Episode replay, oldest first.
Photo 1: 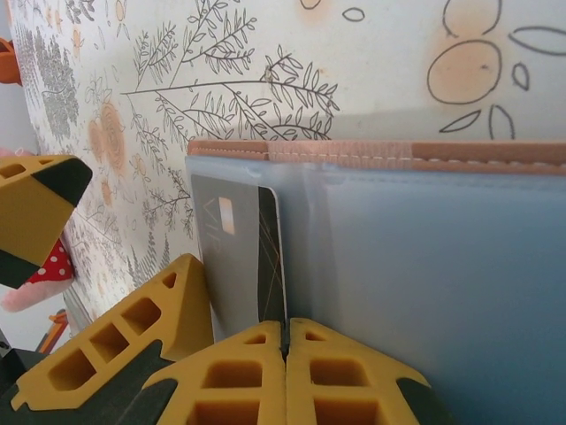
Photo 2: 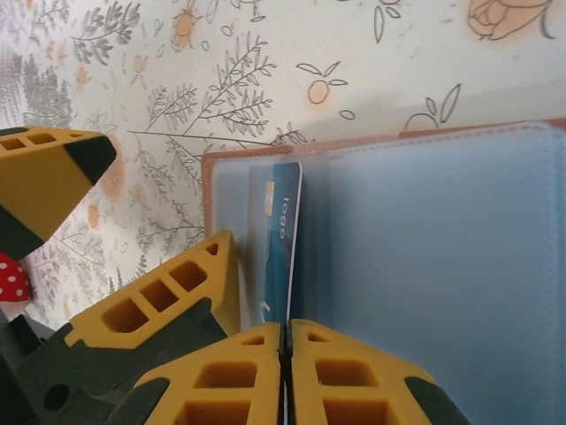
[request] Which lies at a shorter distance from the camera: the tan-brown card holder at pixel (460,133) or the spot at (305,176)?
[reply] tan-brown card holder at pixel (460,133)
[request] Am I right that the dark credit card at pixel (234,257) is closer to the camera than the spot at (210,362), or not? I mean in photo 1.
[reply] No
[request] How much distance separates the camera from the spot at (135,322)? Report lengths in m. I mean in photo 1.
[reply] 0.114
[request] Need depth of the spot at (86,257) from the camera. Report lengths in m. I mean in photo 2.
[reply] 0.298
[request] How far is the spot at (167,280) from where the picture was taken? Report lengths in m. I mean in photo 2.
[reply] 0.113
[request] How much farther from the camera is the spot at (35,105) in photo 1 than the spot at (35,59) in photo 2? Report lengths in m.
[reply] 0.086
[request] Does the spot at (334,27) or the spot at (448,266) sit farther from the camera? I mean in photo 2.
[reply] spot at (334,27)
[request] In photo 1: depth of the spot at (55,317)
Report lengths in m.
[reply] 0.648
